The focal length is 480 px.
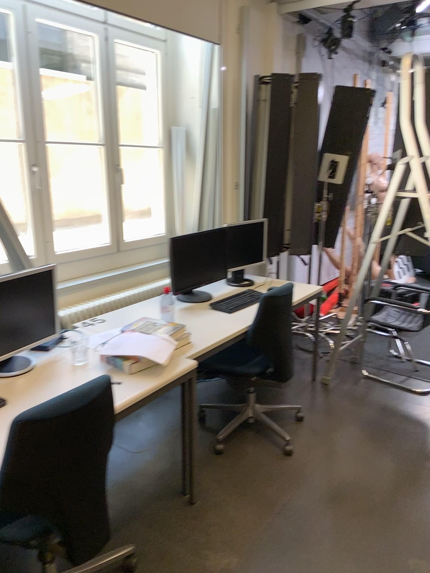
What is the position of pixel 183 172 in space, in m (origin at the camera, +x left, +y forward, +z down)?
(0.25, 3.93, -0.89)

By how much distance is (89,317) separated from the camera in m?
2.98

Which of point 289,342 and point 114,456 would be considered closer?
point 114,456

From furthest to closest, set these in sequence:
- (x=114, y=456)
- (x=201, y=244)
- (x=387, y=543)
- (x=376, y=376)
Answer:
(x=376, y=376) → (x=201, y=244) → (x=114, y=456) → (x=387, y=543)

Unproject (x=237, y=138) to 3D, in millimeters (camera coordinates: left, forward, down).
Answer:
(-181, 3707, -1102)

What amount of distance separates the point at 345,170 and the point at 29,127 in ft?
8.21

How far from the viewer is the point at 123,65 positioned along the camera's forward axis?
3855 mm

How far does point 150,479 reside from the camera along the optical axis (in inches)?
96.3

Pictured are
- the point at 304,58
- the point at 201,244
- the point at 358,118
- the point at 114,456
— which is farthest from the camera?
the point at 304,58

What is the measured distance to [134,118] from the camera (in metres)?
4.05

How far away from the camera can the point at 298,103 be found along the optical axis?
3539 millimetres

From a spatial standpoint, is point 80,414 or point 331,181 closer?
point 80,414

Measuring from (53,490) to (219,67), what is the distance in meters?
3.06

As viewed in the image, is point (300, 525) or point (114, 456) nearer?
point (300, 525)

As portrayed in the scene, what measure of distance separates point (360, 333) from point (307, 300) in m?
0.55

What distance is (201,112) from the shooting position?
3654 mm

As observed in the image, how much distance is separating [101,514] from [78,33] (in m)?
2.81

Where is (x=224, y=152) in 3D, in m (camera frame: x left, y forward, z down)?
(-0.08, 3.67, -0.99)

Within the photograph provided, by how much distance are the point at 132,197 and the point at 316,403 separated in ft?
7.11

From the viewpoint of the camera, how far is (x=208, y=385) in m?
3.44

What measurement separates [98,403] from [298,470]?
1471mm

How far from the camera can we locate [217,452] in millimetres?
2670

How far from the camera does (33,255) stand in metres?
2.99
